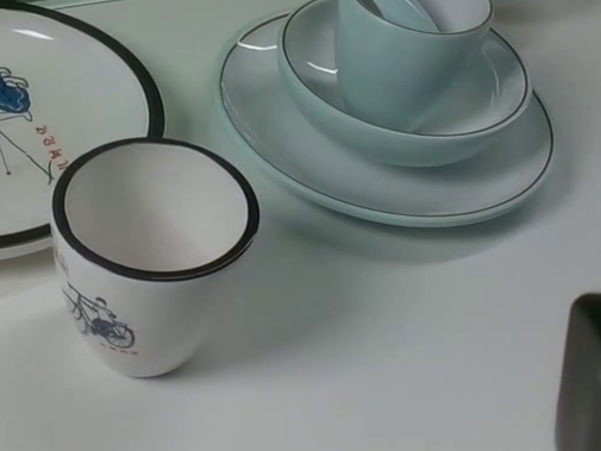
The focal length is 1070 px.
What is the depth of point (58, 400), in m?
0.412
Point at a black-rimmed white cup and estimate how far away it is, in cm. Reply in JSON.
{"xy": [152, 204], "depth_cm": 43.1}
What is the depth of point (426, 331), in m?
0.464
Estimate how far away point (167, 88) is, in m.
0.578
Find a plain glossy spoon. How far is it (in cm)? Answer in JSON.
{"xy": [395, 1], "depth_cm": 52.1}
